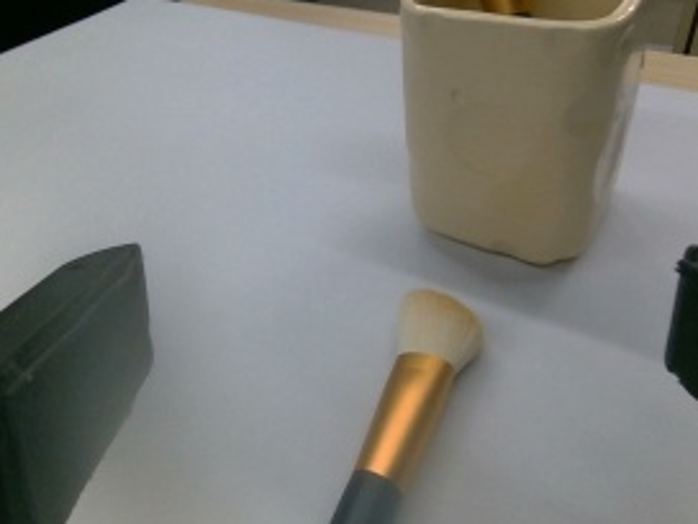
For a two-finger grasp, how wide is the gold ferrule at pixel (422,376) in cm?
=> 1.9
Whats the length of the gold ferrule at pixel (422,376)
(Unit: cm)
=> 4.4
